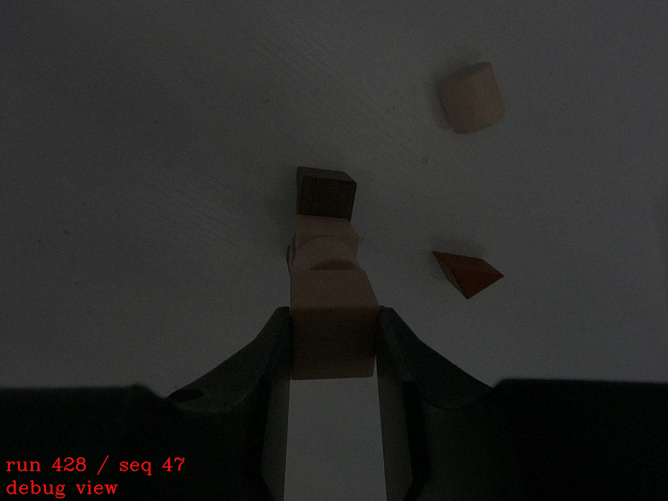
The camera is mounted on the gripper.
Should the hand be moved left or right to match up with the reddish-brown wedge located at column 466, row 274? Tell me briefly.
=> Right, that's it.
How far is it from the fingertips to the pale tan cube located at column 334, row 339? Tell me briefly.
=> 0.02 m in a straight line.
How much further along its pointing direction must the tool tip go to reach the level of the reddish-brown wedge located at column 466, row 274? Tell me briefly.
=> About 0.07 m along the axis.
